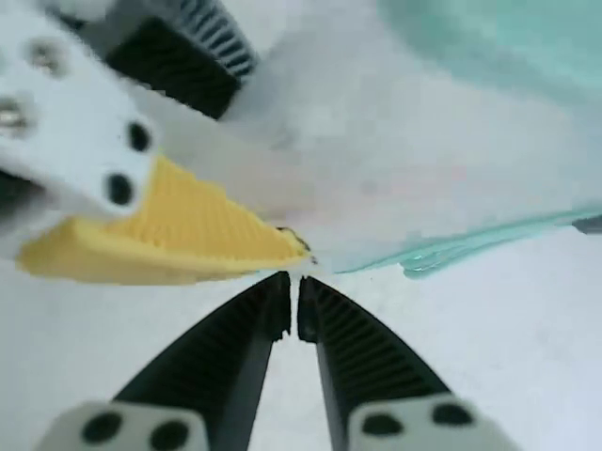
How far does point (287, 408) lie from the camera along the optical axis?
0.773ft

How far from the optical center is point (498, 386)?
0.311 meters

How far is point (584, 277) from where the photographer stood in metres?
0.389

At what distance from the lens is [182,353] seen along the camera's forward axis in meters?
0.097

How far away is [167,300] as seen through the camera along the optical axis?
0.220m

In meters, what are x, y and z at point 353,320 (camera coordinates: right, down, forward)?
(0.011, 0.025, 0.112)

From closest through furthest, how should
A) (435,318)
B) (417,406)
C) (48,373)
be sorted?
1. (417,406)
2. (48,373)
3. (435,318)

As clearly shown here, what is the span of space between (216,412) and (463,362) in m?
0.261

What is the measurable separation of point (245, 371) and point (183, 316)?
135 mm

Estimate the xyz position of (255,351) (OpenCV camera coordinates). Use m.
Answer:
(-0.014, 0.032, 0.106)

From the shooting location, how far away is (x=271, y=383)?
235mm

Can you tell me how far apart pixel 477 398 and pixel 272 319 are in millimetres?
240

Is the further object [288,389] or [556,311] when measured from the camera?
[556,311]

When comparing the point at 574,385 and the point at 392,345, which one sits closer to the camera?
the point at 392,345

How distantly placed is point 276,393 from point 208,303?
0.205ft

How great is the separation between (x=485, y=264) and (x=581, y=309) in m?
0.119

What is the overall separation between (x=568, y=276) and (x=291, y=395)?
0.284 meters

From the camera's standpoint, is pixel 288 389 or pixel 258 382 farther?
pixel 288 389

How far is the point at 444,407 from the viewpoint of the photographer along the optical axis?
81 millimetres

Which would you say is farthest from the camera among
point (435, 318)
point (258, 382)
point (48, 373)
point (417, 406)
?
point (435, 318)

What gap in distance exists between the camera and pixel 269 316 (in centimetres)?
11.8

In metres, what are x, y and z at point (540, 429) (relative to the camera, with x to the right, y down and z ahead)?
(0.175, 0.155, 0.321)

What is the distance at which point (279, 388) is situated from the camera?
236mm
